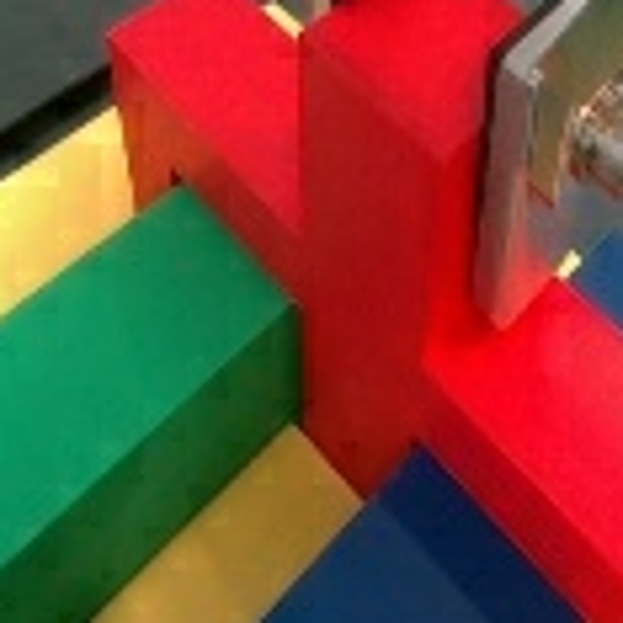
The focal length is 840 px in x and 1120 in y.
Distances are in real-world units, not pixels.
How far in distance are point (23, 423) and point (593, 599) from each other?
10.2cm

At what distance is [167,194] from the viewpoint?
0.18m

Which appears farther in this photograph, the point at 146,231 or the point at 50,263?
the point at 50,263

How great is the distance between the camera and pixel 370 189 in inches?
5.13

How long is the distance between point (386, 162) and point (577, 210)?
0.105 ft

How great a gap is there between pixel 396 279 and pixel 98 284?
0.07 meters

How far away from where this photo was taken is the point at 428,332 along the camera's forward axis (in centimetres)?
13.5

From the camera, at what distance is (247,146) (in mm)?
166

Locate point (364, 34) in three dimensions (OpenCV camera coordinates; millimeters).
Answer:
(8, -31, 128)

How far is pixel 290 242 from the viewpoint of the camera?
0.16 meters

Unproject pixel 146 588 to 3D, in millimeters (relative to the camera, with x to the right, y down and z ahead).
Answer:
(-32, 41, 166)

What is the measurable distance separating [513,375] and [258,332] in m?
0.05

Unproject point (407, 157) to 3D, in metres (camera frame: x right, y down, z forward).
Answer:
(0.014, -0.016, 0.119)

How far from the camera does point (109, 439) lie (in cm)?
15.2

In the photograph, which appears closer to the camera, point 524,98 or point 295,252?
point 524,98

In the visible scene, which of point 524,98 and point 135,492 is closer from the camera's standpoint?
point 524,98

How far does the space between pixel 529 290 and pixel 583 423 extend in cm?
1.8

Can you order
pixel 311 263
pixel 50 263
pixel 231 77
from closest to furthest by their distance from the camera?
pixel 311 263 → pixel 231 77 → pixel 50 263

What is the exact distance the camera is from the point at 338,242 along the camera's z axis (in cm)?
14.4

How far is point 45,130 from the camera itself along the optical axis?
0.33m

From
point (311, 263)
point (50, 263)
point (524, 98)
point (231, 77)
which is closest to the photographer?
point (524, 98)

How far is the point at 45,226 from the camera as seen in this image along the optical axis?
0.722 ft

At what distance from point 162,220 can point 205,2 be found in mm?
39
